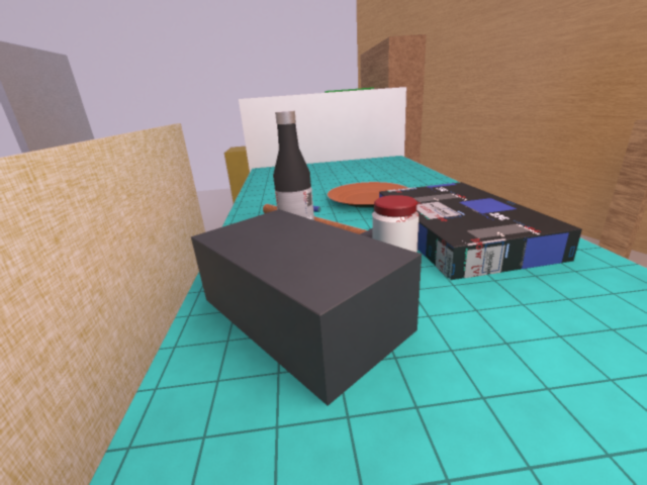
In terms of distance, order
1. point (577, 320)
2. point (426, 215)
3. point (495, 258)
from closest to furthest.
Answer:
point (577, 320)
point (495, 258)
point (426, 215)

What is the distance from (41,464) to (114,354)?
233 millimetres

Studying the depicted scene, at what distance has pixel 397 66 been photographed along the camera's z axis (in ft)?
6.274

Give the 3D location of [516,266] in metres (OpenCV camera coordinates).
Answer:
(0.275, 0.034, 0.469)

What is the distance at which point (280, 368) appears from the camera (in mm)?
329

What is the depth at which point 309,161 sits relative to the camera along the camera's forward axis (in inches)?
54.69

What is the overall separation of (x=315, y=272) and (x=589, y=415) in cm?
24.9

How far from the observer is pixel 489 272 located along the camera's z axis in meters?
0.465

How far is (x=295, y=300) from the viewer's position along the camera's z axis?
0.874ft

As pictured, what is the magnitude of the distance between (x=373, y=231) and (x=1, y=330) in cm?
53.4

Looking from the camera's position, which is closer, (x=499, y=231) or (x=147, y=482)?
(x=147, y=482)

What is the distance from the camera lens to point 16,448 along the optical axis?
0.457m

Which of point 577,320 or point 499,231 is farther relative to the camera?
point 499,231

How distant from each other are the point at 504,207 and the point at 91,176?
0.813 metres

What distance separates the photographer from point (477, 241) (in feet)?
1.465

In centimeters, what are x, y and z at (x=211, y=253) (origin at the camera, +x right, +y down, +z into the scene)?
(-12.8, 1.2, 37.6)

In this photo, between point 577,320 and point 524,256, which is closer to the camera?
point 577,320

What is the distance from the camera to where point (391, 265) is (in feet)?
1.016

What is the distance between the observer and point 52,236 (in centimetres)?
56.2

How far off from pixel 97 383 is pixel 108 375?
37mm

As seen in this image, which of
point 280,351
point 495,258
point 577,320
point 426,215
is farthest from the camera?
point 426,215

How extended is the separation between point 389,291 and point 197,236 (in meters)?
0.250

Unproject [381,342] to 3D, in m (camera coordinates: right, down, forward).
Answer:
(0.056, 0.097, 0.318)
